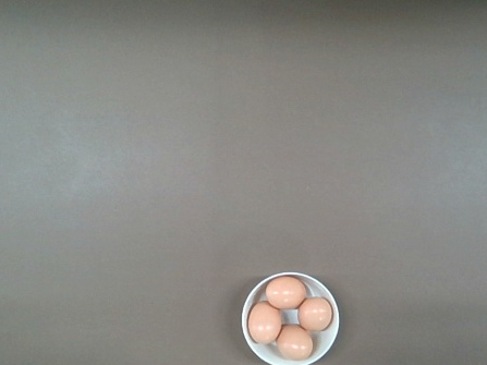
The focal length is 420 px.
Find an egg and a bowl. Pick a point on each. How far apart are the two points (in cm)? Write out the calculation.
Egg: pixel (287, 291), depth ≈ 52.0 cm
Bowl: pixel (323, 340), depth ≈ 52.9 cm
Gap in the image plane ≈ 7.8 cm
Depth gap = 52.9 - 52.0 = 0.9 cm
Distance = sqrt(gap in the image plane^2 + depth gap^2) = sqrt(7.8^2 + 0.9^2) = 7.9 cm
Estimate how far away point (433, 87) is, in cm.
55.4
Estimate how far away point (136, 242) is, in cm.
56.8
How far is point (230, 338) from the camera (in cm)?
57.1
